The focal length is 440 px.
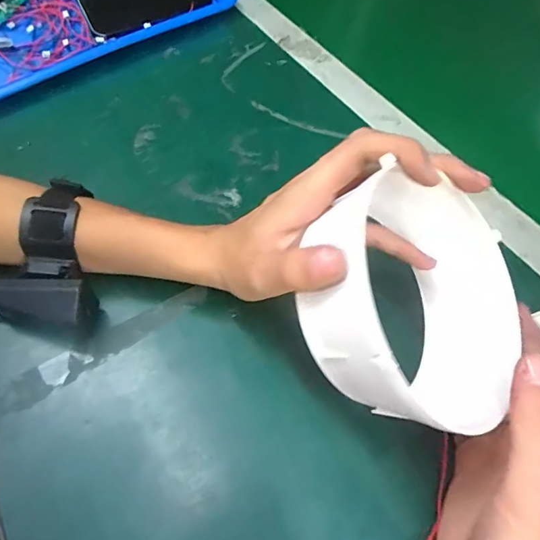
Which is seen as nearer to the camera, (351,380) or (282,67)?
(351,380)

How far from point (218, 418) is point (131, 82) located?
33.2cm

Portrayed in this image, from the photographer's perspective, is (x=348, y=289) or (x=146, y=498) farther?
(x=146, y=498)

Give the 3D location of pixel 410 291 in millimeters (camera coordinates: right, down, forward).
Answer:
(93, 12, 315)

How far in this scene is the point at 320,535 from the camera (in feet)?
0.869

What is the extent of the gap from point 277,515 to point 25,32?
492 mm

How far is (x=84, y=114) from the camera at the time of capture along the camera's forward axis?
0.408 m

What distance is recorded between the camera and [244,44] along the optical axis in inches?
18.30

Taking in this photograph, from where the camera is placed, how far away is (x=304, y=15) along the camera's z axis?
3.515 feet

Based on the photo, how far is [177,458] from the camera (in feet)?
0.899

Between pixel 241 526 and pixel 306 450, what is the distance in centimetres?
5.6

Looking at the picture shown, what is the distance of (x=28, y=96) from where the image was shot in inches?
15.52

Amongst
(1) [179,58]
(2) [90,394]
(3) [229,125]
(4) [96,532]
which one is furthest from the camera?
(1) [179,58]

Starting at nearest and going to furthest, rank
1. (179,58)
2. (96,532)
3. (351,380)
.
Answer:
(351,380)
(96,532)
(179,58)

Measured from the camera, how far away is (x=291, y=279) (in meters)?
0.206

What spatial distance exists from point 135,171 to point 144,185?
0.065 ft

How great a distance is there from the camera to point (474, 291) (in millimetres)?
276

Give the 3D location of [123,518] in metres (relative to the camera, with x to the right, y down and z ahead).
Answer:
(-0.086, 0.141, 0.259)

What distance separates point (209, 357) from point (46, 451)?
11.4cm

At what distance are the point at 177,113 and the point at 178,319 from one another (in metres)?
0.208

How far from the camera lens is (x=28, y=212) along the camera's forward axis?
10.66 inches

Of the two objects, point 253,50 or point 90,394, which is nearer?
point 90,394

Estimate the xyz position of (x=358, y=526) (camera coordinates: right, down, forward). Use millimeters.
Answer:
(47, 141, 267)
